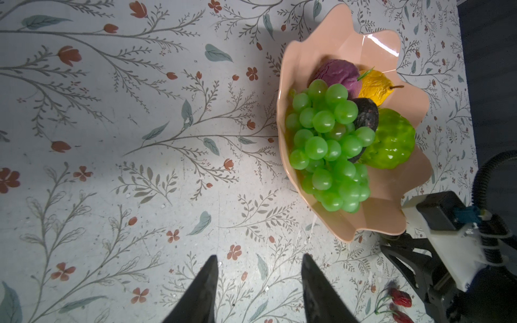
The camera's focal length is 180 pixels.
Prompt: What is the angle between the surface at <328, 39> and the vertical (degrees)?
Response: 37

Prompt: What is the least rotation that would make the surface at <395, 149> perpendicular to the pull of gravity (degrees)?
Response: 33

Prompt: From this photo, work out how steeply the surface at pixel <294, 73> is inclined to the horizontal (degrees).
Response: 49

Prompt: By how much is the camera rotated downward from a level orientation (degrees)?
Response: 67

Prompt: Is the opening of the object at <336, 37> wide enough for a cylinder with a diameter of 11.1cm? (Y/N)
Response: Y.

